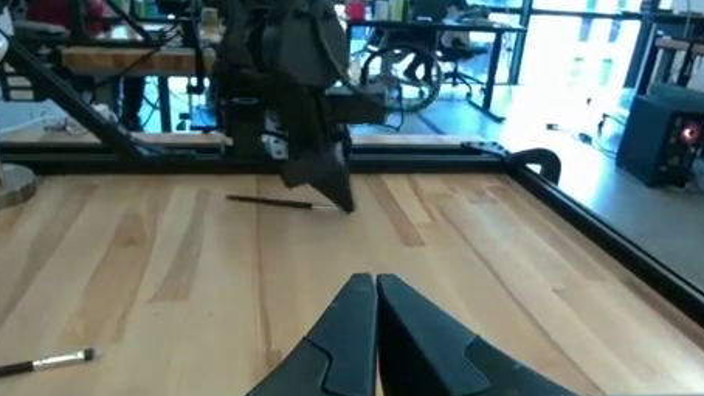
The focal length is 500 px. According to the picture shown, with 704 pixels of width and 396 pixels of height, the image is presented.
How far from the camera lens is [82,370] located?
1.036ft

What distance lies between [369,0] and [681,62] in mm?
2218

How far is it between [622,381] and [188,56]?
1.462 metres

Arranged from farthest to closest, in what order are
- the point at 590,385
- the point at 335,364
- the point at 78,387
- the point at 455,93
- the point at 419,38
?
1. the point at 455,93
2. the point at 419,38
3. the point at 590,385
4. the point at 78,387
5. the point at 335,364

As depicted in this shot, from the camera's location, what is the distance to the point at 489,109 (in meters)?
4.352

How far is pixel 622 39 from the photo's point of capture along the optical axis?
457.9cm

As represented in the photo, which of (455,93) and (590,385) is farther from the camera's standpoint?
(455,93)

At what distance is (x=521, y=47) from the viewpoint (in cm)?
468.9

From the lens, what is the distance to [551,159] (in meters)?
0.705

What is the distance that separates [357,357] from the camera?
0.068 metres

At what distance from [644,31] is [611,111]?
0.615 metres

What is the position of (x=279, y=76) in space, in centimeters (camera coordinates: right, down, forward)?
(-6.0, -10.0, 42.0)

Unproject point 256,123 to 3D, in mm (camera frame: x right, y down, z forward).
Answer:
(-123, -95, 647)

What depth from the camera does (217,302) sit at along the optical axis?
1.295 feet

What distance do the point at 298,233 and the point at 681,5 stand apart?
4.180 meters

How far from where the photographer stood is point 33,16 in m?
1.720

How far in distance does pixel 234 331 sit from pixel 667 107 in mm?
3334

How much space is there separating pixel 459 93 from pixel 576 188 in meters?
2.058

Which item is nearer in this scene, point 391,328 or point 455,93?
point 391,328

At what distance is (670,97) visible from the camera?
3.148m

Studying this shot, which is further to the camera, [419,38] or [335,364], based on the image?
[419,38]

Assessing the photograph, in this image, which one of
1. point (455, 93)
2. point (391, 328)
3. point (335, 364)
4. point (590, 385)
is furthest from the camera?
point (455, 93)

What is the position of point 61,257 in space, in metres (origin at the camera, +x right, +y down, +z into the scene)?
(-0.260, 0.053, 0.439)
